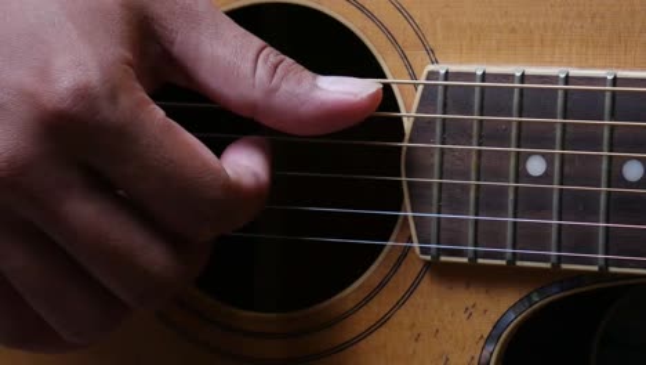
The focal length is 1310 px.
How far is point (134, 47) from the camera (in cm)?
36.7
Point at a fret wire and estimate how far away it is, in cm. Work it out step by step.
Position in the image: (606, 170)
Opposite edges: (601, 268), (610, 73)
Size in the image = √((610 − 601)² + (268 − 73)²) = 195 px
Physical size ≈ 5.6 cm
Depth = focal length × physical size / size in the image = 1310 × 5.6 / 195 = 37.6 cm
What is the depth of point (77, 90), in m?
0.348
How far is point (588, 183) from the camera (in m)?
0.379
